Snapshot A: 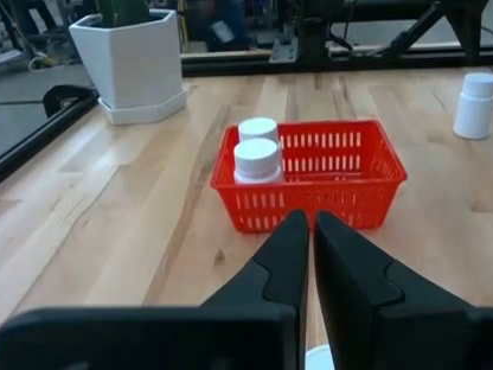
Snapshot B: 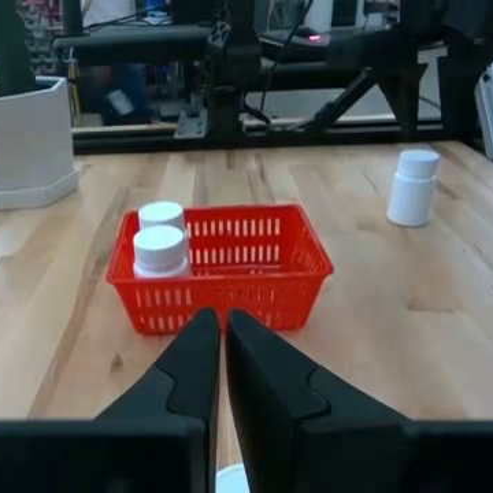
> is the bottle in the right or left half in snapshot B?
right
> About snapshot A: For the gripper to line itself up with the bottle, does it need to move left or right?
right
